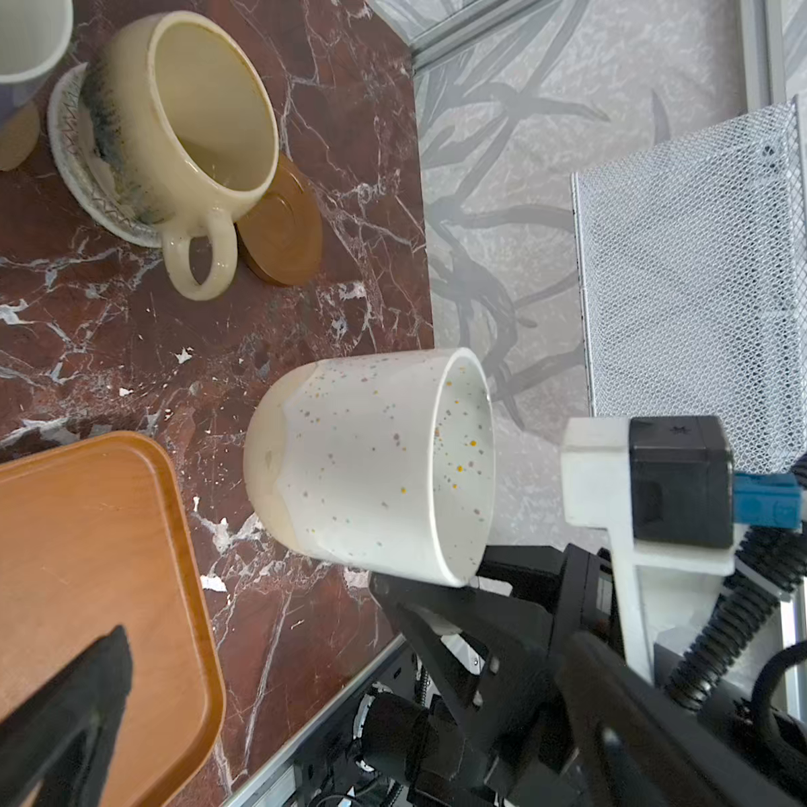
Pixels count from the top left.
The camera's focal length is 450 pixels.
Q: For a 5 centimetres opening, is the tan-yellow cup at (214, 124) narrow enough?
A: No.
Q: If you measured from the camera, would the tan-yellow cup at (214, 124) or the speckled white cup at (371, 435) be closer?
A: The speckled white cup.
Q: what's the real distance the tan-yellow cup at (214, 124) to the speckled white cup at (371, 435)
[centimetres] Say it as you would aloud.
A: Twenty-four centimetres.
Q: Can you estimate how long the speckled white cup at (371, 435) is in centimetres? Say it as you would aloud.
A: Twelve centimetres.
